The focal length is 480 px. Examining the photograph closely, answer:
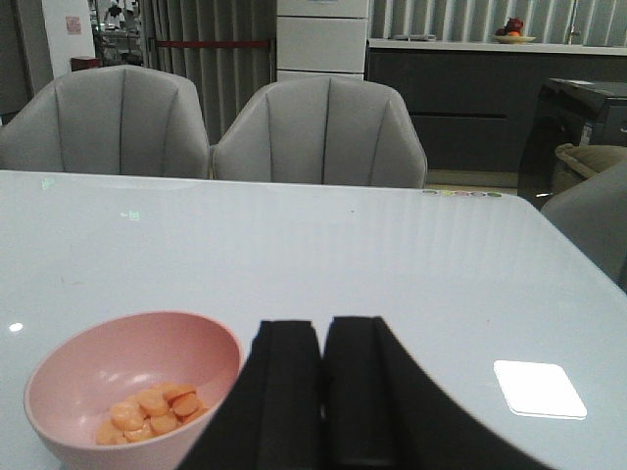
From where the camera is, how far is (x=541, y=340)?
0.460 meters

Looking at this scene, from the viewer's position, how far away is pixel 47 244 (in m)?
0.622

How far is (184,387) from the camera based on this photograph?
361mm

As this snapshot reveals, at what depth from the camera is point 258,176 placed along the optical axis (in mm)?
1130

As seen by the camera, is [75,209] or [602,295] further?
[75,209]

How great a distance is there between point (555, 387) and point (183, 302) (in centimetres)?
35.3

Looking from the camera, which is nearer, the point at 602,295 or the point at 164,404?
the point at 164,404

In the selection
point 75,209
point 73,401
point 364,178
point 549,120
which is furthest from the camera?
point 549,120

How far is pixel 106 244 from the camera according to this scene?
627 mm

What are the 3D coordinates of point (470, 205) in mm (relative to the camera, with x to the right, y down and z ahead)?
(265, -31, 800)

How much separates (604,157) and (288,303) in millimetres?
1343

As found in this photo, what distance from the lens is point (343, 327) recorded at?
0.387ft

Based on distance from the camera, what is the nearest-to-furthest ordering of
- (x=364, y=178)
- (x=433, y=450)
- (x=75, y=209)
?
(x=433, y=450), (x=75, y=209), (x=364, y=178)

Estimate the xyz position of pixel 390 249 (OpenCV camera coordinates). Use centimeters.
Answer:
(10.5, 3.4, 63.7)

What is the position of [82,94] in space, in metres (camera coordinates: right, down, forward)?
(-0.544, -0.309, 1.162)

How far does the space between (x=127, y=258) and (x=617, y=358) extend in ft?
1.738

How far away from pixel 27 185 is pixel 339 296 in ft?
2.051

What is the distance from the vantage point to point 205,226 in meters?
0.691

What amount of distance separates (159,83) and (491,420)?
3.471 feet

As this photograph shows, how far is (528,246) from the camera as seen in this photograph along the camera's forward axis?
66.0 centimetres

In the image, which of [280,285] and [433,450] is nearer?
[433,450]

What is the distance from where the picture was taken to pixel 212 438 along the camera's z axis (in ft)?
0.247

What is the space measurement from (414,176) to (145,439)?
0.802 meters
